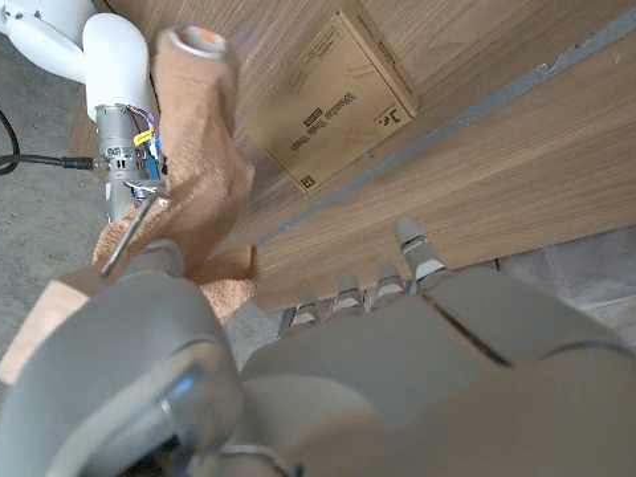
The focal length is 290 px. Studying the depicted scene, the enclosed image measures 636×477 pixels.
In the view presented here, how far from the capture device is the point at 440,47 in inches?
14.78

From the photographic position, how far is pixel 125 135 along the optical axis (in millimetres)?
345

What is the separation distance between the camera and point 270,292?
2.947 feet

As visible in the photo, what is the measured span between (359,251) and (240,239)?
0.311 m

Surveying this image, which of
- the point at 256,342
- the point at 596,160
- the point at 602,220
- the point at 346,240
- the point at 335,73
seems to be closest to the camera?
the point at 335,73

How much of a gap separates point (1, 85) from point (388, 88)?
3.104 ft

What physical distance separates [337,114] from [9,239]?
75.8 cm

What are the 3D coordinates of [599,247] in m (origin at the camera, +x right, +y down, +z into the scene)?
(0.419, 0.013, 0.482)

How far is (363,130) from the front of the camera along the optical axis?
39.8 centimetres

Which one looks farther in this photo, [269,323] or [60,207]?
[269,323]

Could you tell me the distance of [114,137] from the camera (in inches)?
13.39

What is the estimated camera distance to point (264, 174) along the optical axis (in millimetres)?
584

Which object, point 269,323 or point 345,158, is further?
point 269,323

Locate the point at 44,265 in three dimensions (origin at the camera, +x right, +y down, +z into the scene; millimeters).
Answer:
(-636, 58, 630)

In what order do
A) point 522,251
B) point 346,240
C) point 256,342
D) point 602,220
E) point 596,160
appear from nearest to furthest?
point 596,160 → point 602,220 → point 522,251 → point 346,240 → point 256,342

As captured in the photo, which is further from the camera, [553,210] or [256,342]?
[256,342]

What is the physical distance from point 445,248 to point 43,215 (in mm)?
911

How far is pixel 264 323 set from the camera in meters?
0.999

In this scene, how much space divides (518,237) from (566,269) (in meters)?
0.076

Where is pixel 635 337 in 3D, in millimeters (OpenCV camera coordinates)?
(376, 109, 384)

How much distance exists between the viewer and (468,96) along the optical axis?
405mm

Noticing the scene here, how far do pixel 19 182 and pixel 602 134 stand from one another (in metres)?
1.085

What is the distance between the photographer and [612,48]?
343 mm
